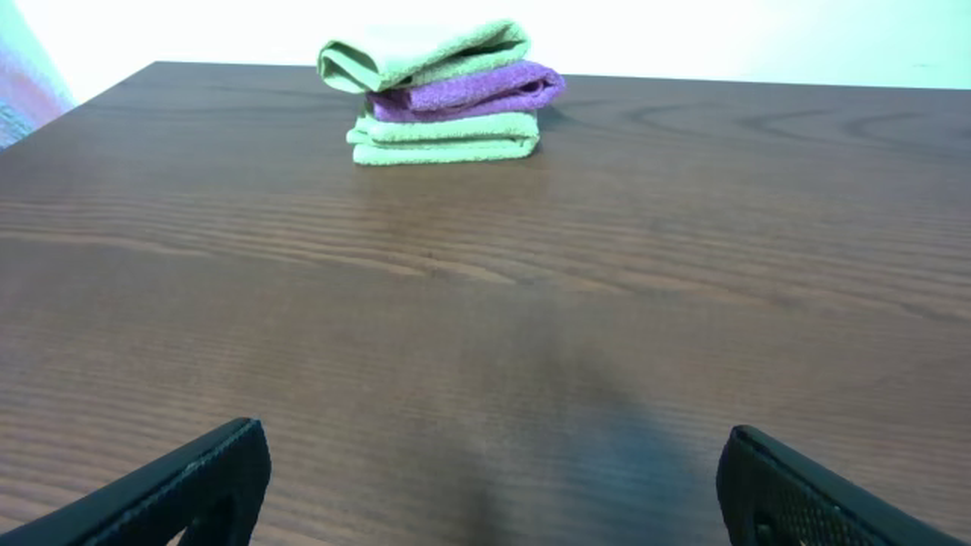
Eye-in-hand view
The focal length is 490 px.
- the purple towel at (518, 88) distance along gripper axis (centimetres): 37.9
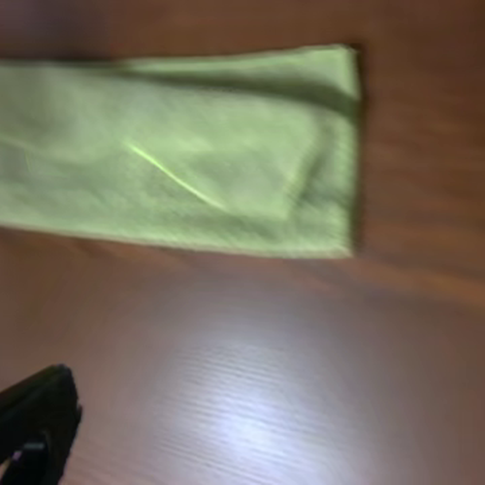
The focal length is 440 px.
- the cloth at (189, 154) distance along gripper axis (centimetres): 21.2
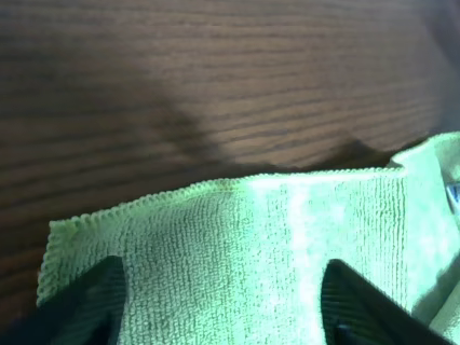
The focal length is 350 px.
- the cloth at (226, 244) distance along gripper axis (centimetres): 2.8
